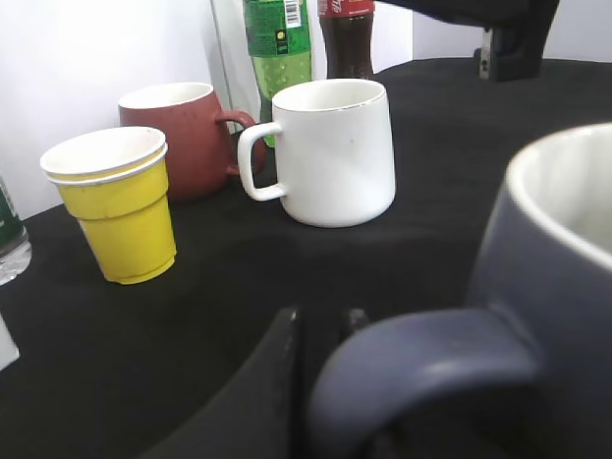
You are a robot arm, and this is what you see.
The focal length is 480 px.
Question: How far off is pixel [564, 77] from whoever took this picture?
Options: 599 millimetres | 889 millimetres | 403 millimetres
Answer: 599 millimetres

Question: Distance of the yellow paper cup near [114, 202] from the lens?
Options: 277 millimetres | 180 millimetres
Answer: 277 millimetres

Question: what is distance between pixel [169, 336] and pixel [564, 77]
Options: 128 millimetres | 271 millimetres | 575 millimetres | 1219 millimetres
Answer: 575 millimetres

Question: What's the depth of pixel [157, 401] in this frame?
Options: 221 millimetres | 1906 millimetres | 930 millimetres | 454 millimetres
Answer: 221 millimetres

Question: Tell me the distance from the viewpoint to pixel [172, 417].
Options: 139 millimetres | 213 millimetres
Answer: 213 millimetres

Question: What's the distance to pixel [131, 256] from the camera position?
Options: 449 millimetres | 298 millimetres | 199 millimetres | 132 millimetres
Answer: 298 millimetres

